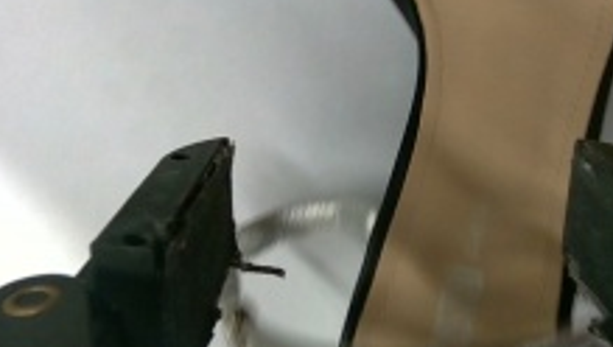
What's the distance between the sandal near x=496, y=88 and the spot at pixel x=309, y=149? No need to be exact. I'd say 65 millimetres.
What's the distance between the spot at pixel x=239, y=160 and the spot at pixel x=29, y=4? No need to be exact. I'd say 97 millimetres.
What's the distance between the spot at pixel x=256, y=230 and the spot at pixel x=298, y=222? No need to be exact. I'd say 15 millimetres.
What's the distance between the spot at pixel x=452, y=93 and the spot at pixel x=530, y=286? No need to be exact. I'd say 61 millimetres.
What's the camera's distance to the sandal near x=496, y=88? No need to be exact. 177 millimetres or so.
